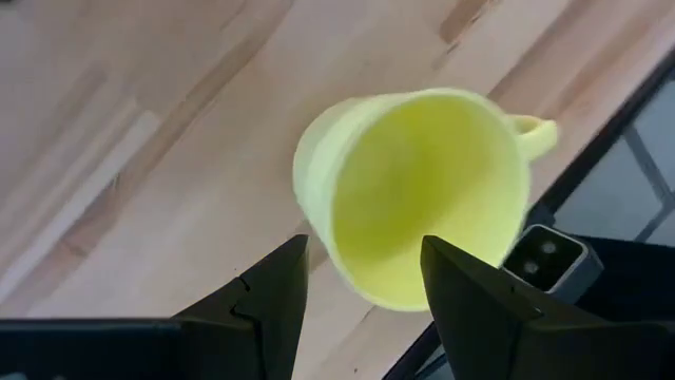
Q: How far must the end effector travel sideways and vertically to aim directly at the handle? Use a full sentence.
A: Aligning the claw with the handle in the gripper's frame takes 7.8 centimetres to the right and 2.6 centimetres up.
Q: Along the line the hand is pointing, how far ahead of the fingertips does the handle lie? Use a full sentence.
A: In the pointing direction, the distance still to close between the jaws and the handle is 5.6 centimetres.
